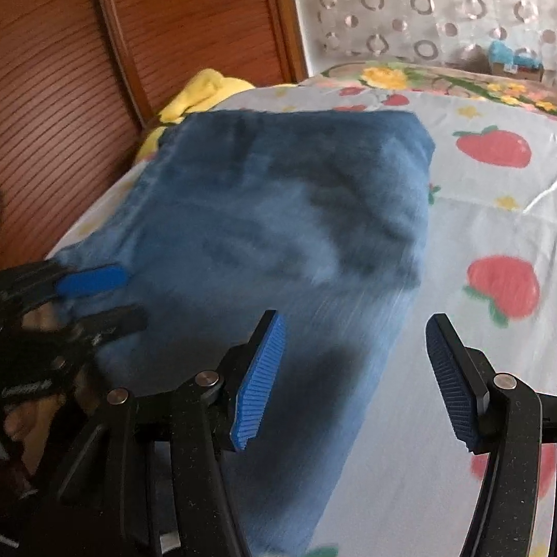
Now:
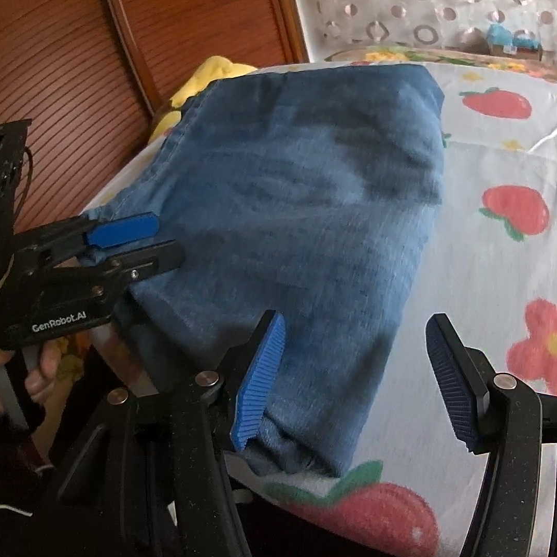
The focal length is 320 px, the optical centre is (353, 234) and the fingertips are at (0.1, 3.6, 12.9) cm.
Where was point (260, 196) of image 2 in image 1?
[228, 260]
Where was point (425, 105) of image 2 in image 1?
[411, 161]
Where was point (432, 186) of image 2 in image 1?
[411, 265]
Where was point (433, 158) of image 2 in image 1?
[415, 229]
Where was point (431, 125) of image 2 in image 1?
[416, 188]
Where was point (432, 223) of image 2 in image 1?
[408, 310]
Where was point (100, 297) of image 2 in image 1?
[62, 369]
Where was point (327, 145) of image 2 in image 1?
[300, 206]
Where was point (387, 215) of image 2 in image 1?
[357, 303]
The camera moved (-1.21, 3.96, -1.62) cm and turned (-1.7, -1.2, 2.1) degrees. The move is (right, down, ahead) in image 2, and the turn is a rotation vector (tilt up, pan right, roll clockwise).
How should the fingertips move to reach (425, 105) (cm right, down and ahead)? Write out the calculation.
In image 1: (411, 161)
Lens distortion: too large to triangulate
Depth ~ 21.4 cm
Right of the camera ~ 5.2 cm
Down from the camera ~ -9.3 cm
Offset = (right, down, depth) - fingertips = (5.2, -9.3, 21.4) - (0.1, 3.6, 12.9) = (5.1, -12.9, 8.5) cm
Between the fingers? no
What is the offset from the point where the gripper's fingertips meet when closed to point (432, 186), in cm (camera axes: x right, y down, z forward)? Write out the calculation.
In image 1: (411, 265)
Lens distortion: small
With the camera's turn undone = (411, 265) rotated by (1.7, 1.2, -2.1) degrees = (419, 253)
Disparity in y = 253 - 186 = 67 px
Pixels from centre = 253 - 234 = 19 px
Depth = (focal length * move down - pixels from centre * move ahead) / disparity = (320 * 3.96 - 19 * (-1.62)) / 67 = (1267.2 - (-30.78)) / 67 = 1297.98 / 67 = 19.4 cm
Right of the camera ~ 5.0 cm
Down from the camera ~ -3.0 cm
Offset = (right, down, depth) - fingertips = (5.0, -3.0, 19.4) - (0.1, 3.6, 12.9) = (4.9, -6.6, 6.5) cm
Between the fingers? no
